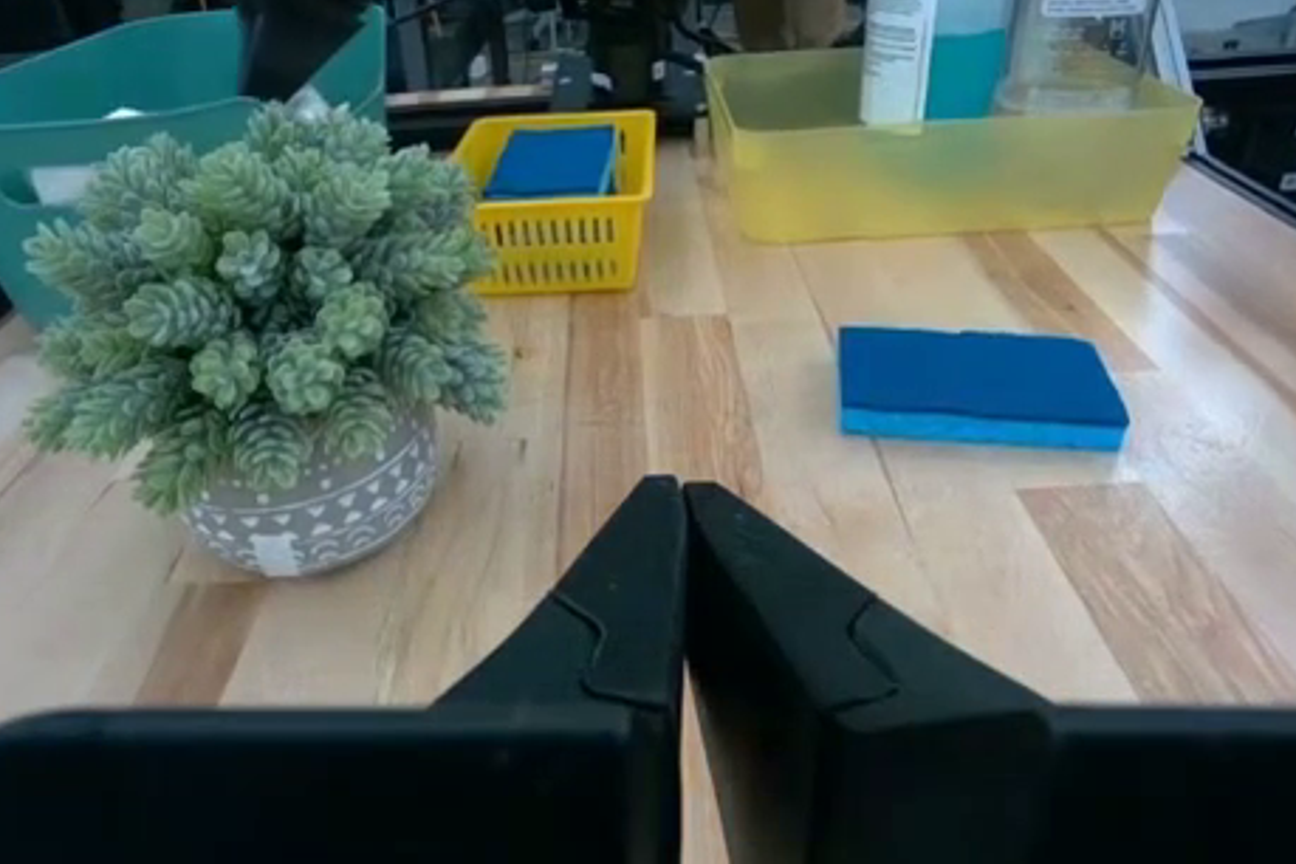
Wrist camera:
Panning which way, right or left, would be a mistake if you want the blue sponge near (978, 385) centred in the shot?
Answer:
left
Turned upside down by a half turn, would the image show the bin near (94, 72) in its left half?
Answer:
no
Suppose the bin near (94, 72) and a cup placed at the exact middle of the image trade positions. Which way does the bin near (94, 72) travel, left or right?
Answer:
right
